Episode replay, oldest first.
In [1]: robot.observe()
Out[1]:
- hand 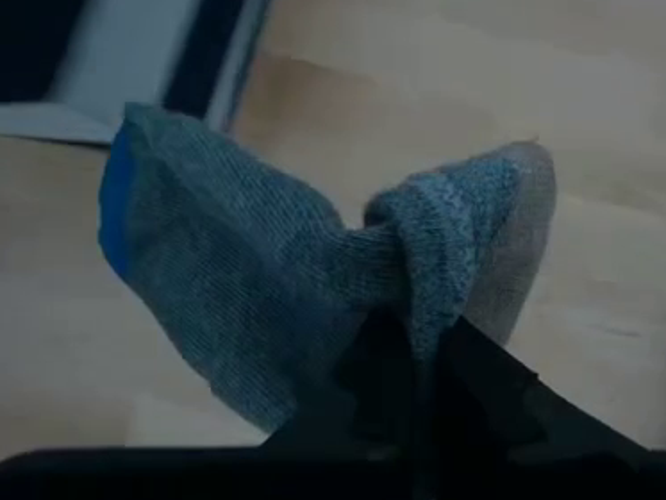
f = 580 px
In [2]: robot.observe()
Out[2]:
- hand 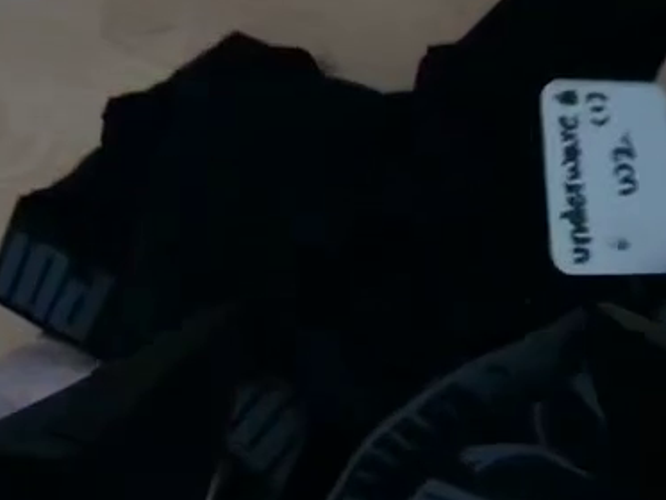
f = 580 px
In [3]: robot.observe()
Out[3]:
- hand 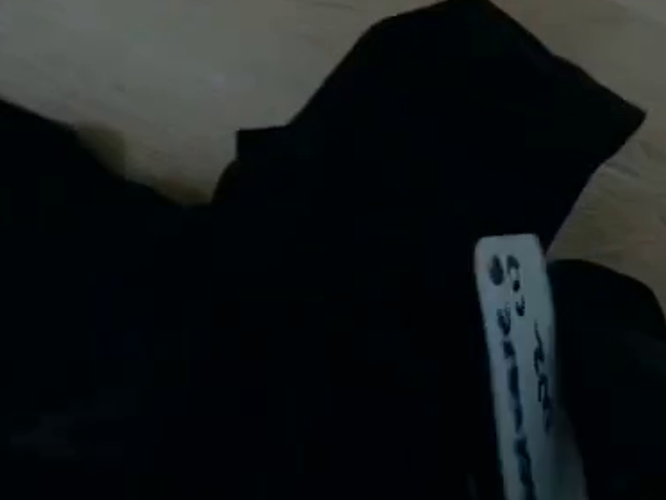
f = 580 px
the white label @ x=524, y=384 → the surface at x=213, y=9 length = 0.092 m
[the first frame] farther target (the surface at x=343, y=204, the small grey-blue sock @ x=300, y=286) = The surface at x=343, y=204
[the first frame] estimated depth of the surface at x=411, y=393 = 0.070 m
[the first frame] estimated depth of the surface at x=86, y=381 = 0.348 m
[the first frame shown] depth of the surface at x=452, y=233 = 0.096 m
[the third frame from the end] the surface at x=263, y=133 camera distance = 0.351 m
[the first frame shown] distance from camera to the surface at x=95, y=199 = 0.362 m
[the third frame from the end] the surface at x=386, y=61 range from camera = 0.346 m
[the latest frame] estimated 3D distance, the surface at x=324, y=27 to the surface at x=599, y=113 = 0.055 m
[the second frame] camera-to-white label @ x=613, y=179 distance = 0.138 m
